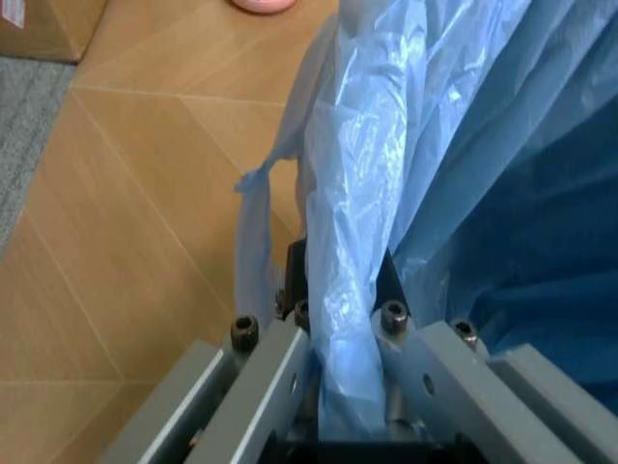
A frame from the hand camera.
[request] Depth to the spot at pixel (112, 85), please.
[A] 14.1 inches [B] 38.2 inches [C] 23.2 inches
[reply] [C]
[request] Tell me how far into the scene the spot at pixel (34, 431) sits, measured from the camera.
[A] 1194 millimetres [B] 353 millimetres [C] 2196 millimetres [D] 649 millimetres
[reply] [B]
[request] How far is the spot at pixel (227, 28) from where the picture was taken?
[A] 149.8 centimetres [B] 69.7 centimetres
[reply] [B]
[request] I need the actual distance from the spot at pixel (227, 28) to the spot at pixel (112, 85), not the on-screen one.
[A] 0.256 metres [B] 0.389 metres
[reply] [A]
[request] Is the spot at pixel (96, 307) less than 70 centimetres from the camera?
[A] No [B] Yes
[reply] [B]
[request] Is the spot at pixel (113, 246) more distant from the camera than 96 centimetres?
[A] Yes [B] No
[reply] [B]
